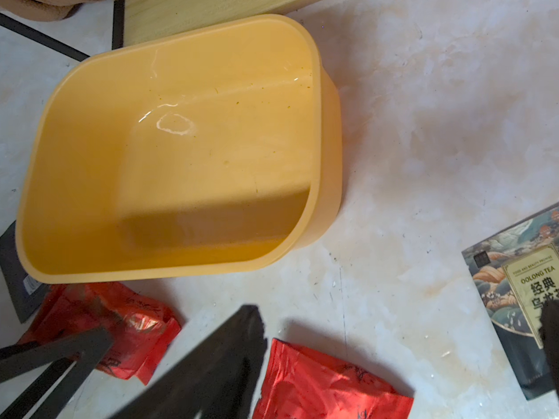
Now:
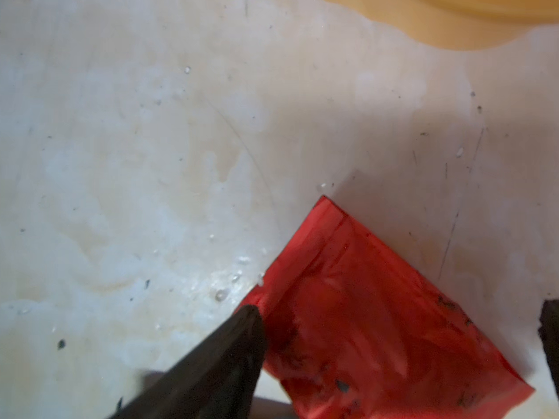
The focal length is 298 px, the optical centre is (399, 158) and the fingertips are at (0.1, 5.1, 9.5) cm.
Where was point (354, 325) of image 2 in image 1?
[301, 397]
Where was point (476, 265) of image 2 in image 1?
[361, 339]
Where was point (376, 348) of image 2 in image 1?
[312, 404]
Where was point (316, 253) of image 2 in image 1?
[278, 368]
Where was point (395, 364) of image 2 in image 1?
[323, 410]
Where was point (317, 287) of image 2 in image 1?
[282, 385]
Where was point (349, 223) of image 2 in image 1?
[288, 346]
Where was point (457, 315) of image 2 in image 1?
[354, 371]
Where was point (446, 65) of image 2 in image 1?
[315, 247]
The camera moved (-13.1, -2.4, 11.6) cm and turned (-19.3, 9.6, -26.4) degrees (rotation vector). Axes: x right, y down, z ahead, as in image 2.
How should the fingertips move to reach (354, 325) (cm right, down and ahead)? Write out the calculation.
Match in image 1: (301, 397)
Lens distortion: small
With the camera's turn undone = (301, 397) rotated by (19.3, -9.6, 26.4) degrees = (194, 210)
Disparity in x = 194 - 354 = -160 px
Pixels from centre = 194 - 399 = -205 px
Depth = (focal length * move right - pixels from centre * move ahead) / disparity = (298 * (-13.1) - (-205) * 11.6) / (-160) = (-3903.8 - (-2378)) / (-160) = -1525.8 / (-160) = 9.5 cm
Right of the camera ≈ -1.4 cm
Down from the camera ≈ 5.0 cm
From the fingertips = (right, down, depth) - fingertips = (-1.4, 5.0, 9.5) - (0.1, 5.1, 9.5) = (-1.5, -0.1, 0.0) cm
Is that point where the fingertips would close? yes
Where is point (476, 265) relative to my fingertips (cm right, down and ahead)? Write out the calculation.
Match in image 1: (361, 339)
Lens distortion: small
With the camera's turn undone = (361, 339) rotated by (19.3, -9.6, 26.4) degrees = (267, 187)
Disparity in x = 267 - 476 = -209 px
Pixels from centre = 267 - 399 = -132 px
Depth = (focal length * move right - pixels from centre * move ahead) / disparity = (298 * (-13.1) - (-132) * 11.6) / (-209) = (-3903.8 - (-1531.2)) / (-209) = -2372.6 / (-209) = 11.4 cm
Right of the camera ≈ 2.9 cm
Down from the camera ≈ 3.8 cm
From the fingertips = (right, down, depth) - fingertips = (2.9, 3.8, 11.4) - (0.1, 5.1, 9.5) = (2.8, -1.3, 1.9) cm
Is that point where the fingertips would close? no
